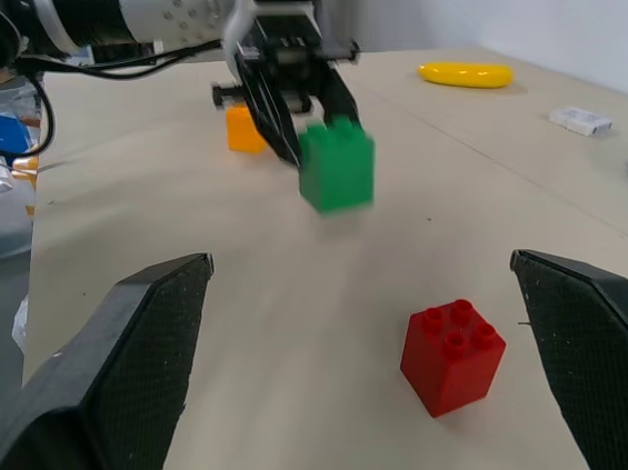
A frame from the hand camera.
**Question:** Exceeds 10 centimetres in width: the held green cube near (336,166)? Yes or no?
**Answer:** no

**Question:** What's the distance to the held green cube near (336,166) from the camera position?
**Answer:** 9.4 inches

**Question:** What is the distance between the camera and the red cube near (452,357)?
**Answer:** 7.1 inches

